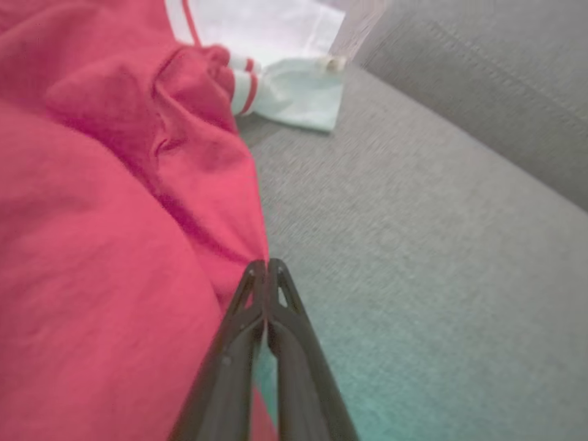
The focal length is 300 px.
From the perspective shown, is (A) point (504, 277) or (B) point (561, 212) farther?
(B) point (561, 212)

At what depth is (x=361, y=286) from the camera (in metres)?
0.134

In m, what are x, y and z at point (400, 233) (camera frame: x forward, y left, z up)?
(0.149, -0.050, -0.007)

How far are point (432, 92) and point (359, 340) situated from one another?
27.5 centimetres

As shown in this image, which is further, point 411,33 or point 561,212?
point 411,33

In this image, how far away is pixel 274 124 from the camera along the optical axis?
0.172 m

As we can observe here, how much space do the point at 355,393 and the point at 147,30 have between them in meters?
0.204

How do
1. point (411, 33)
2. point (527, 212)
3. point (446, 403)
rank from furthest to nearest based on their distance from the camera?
point (411, 33) → point (527, 212) → point (446, 403)

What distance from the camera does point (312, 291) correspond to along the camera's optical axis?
13.0cm

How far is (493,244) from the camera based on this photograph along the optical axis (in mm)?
155

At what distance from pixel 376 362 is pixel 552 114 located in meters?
0.278

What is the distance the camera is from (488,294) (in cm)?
14.1

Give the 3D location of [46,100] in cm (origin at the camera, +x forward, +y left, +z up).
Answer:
(13.5, 11.8, 5.8)

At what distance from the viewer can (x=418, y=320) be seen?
130 millimetres

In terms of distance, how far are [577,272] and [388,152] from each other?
109 mm

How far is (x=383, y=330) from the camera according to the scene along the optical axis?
0.414 ft

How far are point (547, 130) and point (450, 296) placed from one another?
22.9cm

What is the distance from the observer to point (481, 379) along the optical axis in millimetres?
123

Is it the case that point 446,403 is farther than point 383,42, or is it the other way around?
point 383,42

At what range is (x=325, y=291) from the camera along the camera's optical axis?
0.131 meters

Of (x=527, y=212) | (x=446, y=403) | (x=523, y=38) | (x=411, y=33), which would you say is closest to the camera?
(x=446, y=403)

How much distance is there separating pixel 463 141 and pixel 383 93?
0.182 ft

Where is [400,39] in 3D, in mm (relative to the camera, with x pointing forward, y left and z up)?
(322, -105, 179)
